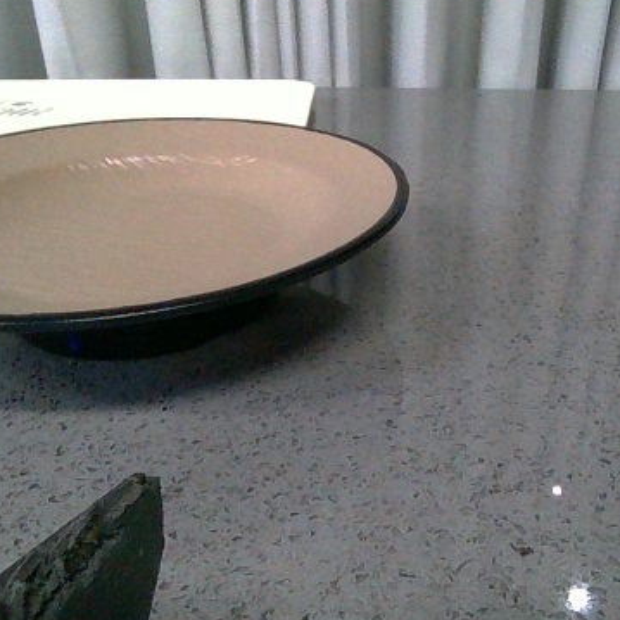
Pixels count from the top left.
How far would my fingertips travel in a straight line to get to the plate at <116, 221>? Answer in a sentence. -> The separation between the fingertips and the plate at <116, 221> measures 26.9 cm.
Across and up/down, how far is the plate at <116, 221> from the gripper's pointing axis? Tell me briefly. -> You'd move 12.9 cm to the left and 4.3 cm down.
